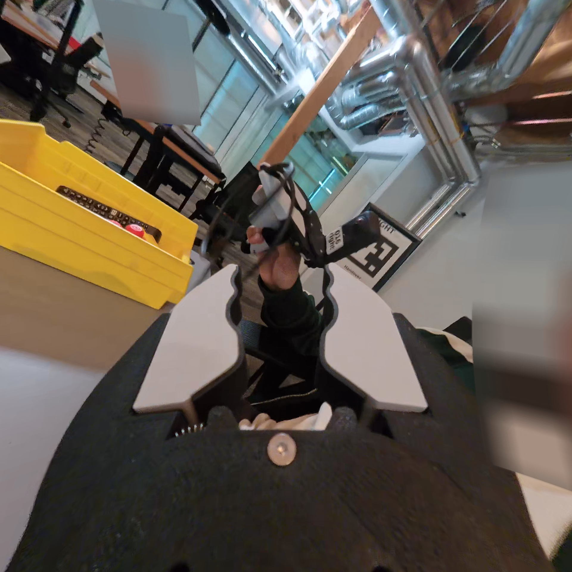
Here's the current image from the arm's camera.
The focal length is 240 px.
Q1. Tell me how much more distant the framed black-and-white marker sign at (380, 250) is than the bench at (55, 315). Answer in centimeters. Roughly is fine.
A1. 66

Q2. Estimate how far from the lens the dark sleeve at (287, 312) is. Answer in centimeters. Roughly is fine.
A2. 44

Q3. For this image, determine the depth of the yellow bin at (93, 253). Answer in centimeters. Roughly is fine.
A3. 32

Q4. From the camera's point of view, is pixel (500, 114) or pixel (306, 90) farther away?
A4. pixel (306, 90)

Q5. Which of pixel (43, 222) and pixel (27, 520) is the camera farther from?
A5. pixel (43, 222)

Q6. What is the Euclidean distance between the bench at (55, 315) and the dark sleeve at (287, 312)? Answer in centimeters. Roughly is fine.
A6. 31

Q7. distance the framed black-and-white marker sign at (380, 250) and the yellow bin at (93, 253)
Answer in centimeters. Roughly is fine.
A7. 88

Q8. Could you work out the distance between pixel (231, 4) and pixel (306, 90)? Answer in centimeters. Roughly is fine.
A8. 189

